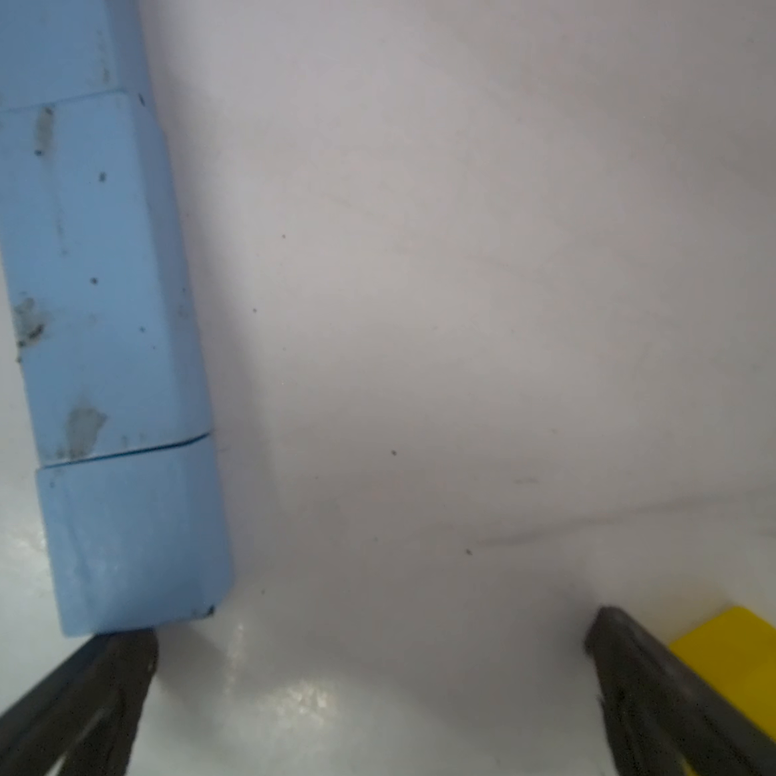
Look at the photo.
### Right or left — which way should the gripper go to back away from the yellow block seen at <754, 666>?
a) left
b) right
a)

### The small light-blue oblong matte block seen at <135, 529> is the target. Which way does the yellow block seen at <754, 666> have to move in the image to reach it, right or left?
a) right
b) left
b)

### Down or up: in the picture, where is the yellow block seen at <754, 666> compared with the small light-blue oblong matte block seen at <135, 529>?
a) up
b) down
b)

